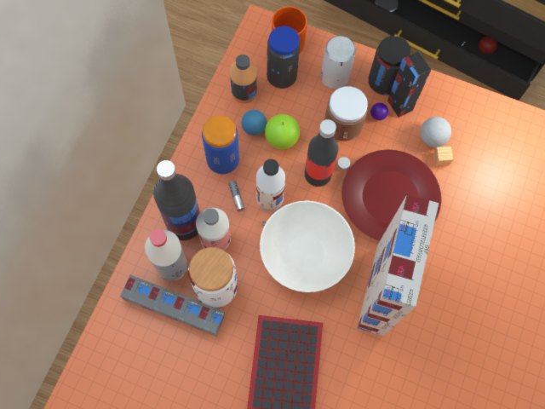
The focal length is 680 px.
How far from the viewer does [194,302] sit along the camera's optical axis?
1339 mm

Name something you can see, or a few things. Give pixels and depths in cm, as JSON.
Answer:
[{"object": "box", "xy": [409, 83], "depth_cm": 140.0}, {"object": "bottle", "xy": [166, 255], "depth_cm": 124.5}, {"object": "ball", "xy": [435, 132], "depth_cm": 144.8}, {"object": "plate", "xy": [385, 188], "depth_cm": 146.5}]

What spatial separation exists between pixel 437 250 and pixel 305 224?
0.283 m

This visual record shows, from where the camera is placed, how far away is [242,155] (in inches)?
58.67

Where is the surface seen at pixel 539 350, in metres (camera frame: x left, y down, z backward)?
(-0.534, 0.292, -1.358)

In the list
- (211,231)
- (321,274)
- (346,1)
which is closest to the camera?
(211,231)

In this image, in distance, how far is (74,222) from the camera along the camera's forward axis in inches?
70.24

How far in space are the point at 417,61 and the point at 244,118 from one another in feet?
1.249

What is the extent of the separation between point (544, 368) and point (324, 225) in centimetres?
52.0

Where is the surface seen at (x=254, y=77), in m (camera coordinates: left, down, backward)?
(0.039, -0.273, -1.450)

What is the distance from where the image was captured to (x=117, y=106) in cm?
176.2

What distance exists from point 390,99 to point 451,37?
1054mm

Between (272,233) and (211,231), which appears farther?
(272,233)

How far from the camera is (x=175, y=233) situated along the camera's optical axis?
1.376 metres

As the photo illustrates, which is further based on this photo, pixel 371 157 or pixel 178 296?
pixel 371 157

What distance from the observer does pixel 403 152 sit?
1.483 m

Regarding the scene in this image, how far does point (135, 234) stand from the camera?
1.424 metres

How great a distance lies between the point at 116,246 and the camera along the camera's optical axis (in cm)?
216.1
